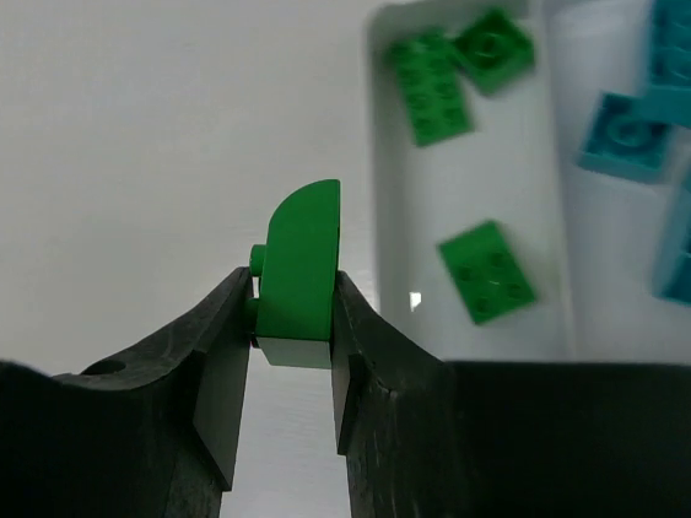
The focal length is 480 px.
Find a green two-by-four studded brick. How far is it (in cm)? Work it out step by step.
Pixel: (422, 63)
Opposite edges: (414, 38), (446, 138)
Span in the image = √((446 - 414)² + (138 - 38)²) = 105 px
Real span ≈ 6.0 cm
Distance = focal length × real span / span in the image = 480 × 6.0 / 105 = 27.4 cm
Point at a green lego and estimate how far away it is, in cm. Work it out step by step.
Pixel: (490, 281)
Opposite edges: (465, 231), (506, 312)
Span in the image = √((506 - 465)² + (312 - 231)²) = 91 px
Real span ≈ 4.3 cm
Distance = focal length × real span / span in the image = 480 × 4.3 / 91 = 22.7 cm
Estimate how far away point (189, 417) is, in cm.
7.0
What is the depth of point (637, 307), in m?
0.22
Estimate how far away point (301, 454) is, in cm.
26.9
